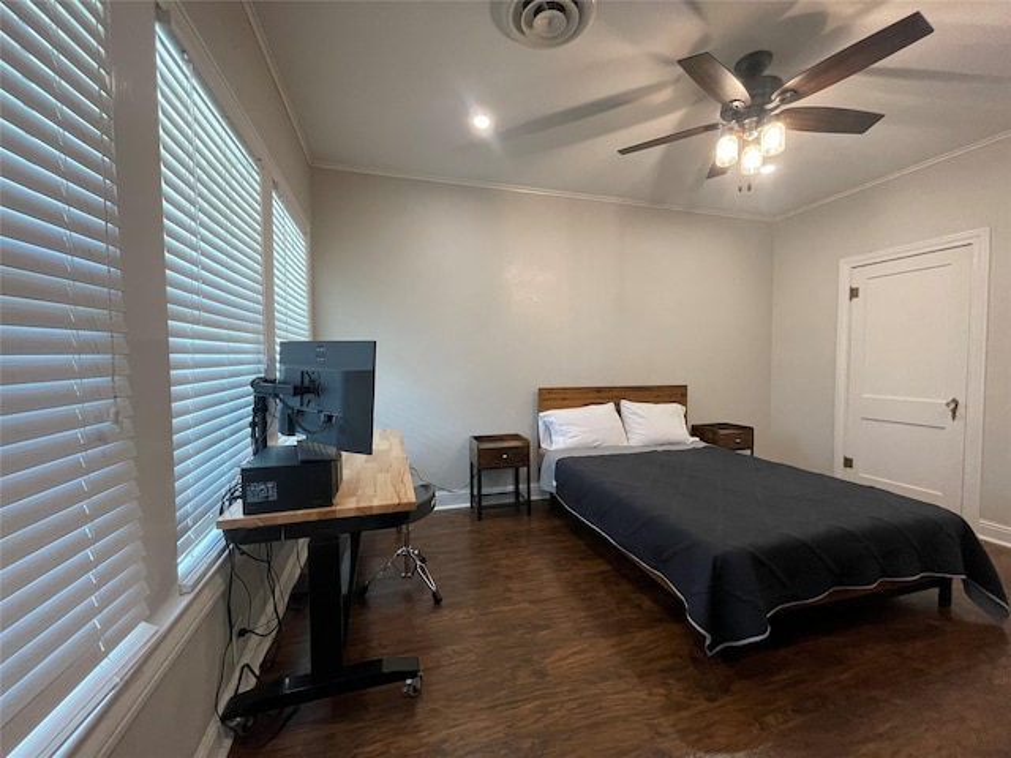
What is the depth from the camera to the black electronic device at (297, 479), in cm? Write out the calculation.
Edge pixels: (240, 482), (341, 472)
True size across the view ~ 32.4 cm
Size in pixels = sqrt((341 - 240)**2 + (482 - 472)**2) = 101 px
Focal length ~ 410 px
Distance from the camera = focal length * true size / size in pixels = 410 * 32.4 / 101 = 131.5 cm
